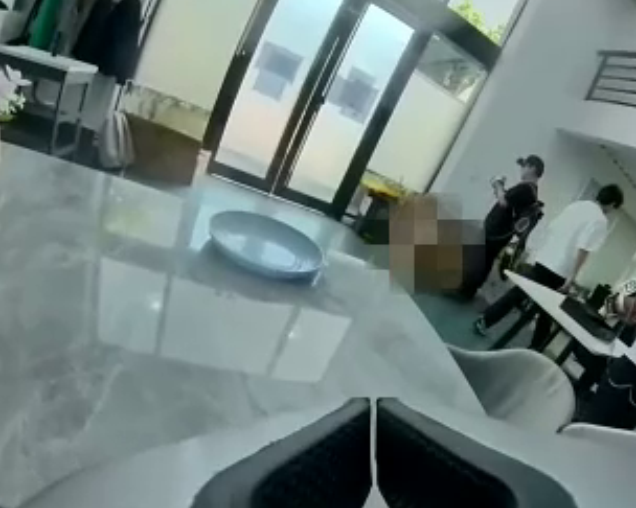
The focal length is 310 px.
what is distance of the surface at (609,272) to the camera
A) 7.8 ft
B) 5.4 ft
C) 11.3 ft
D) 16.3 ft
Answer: D) 16.3 ft
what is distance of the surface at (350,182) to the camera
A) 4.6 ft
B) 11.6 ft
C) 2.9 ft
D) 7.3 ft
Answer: B) 11.6 ft
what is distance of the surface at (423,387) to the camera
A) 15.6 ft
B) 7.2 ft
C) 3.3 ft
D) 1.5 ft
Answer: D) 1.5 ft
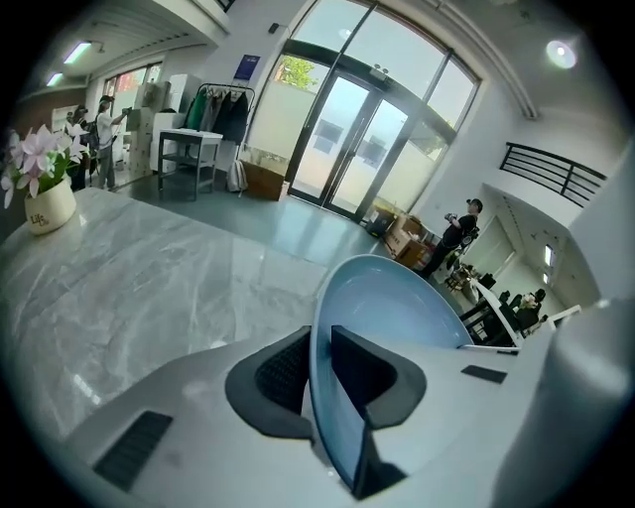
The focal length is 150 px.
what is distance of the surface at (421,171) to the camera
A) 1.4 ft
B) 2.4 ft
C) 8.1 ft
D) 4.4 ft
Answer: C) 8.1 ft
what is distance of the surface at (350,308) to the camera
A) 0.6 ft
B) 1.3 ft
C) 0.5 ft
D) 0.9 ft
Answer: C) 0.5 ft
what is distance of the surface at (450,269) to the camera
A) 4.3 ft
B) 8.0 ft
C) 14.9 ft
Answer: B) 8.0 ft
